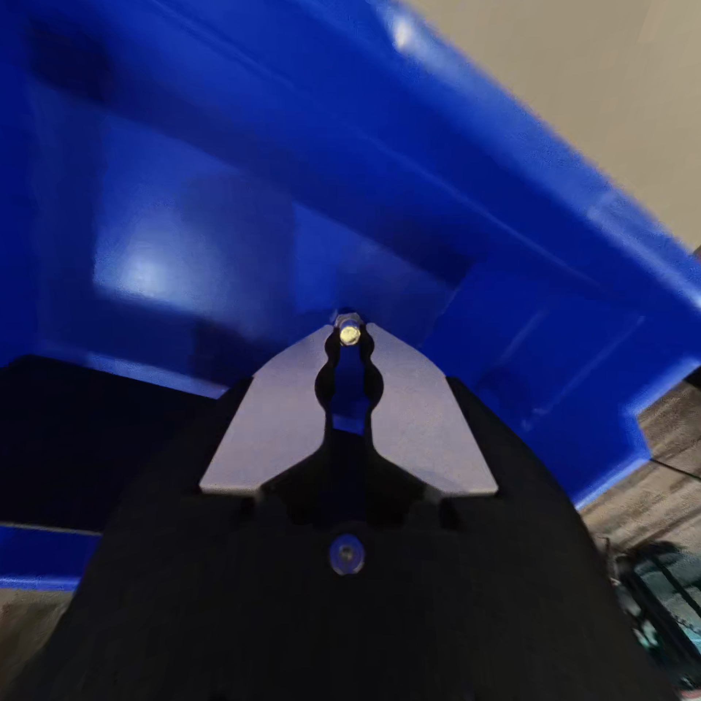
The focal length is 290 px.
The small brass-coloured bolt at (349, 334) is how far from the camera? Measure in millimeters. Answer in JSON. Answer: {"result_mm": 125}
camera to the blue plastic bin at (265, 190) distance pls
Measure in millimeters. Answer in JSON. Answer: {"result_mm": 123}
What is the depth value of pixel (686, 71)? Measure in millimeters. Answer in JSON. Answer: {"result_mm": 118}
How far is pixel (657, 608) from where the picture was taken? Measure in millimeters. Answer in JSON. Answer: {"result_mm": 2263}
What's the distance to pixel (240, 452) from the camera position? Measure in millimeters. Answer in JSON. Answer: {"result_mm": 70}
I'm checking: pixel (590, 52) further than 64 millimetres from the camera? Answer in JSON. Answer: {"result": true}
